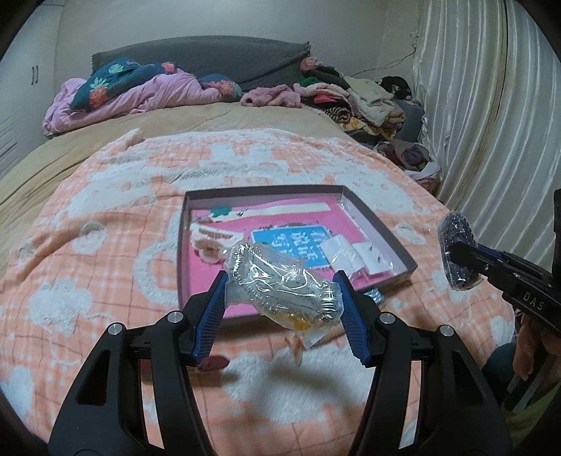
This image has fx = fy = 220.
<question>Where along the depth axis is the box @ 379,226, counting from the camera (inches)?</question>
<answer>The camera is 13.2 inches from the box @ 379,226.</answer>
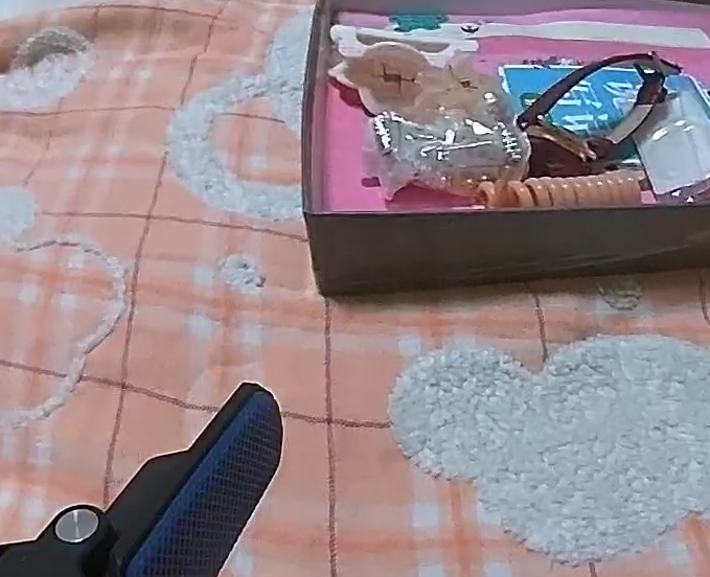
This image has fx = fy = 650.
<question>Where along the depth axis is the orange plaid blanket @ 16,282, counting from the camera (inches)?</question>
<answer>The camera is 9.5 inches from the orange plaid blanket @ 16,282.</answer>
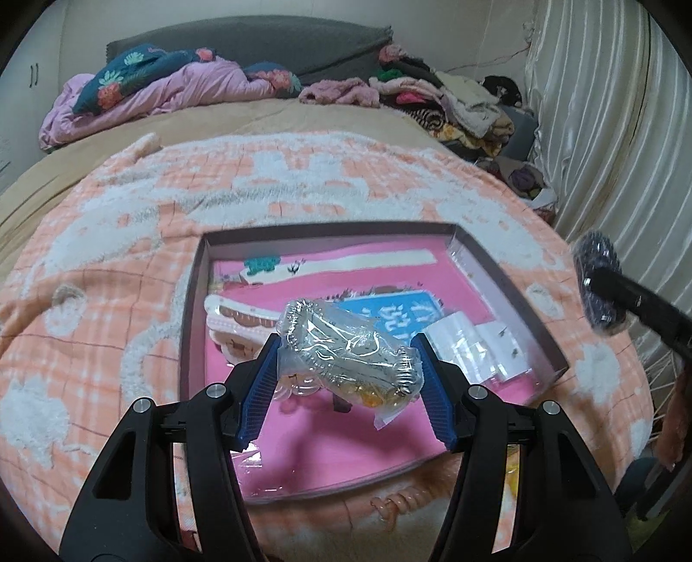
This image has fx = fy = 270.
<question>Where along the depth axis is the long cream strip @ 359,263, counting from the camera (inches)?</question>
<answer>The camera is 11.1 inches from the long cream strip @ 359,263.</answer>
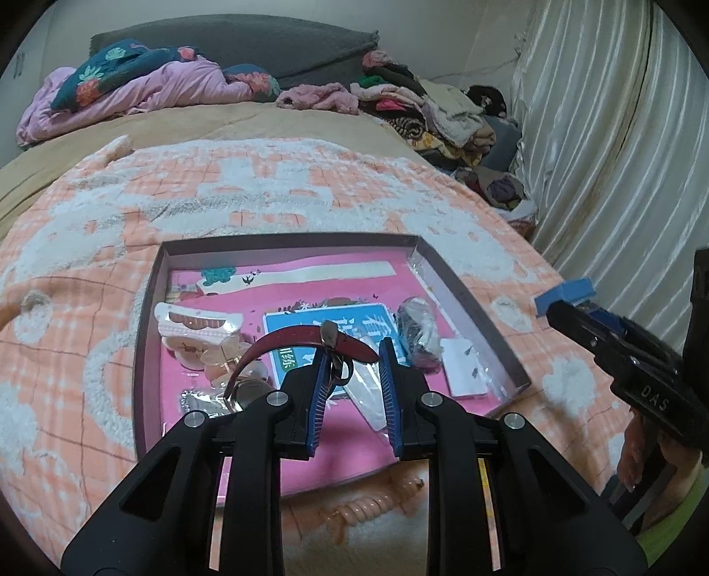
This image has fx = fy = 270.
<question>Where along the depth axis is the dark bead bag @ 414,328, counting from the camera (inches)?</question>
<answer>The camera is 9.0 inches from the dark bead bag @ 414,328.</answer>
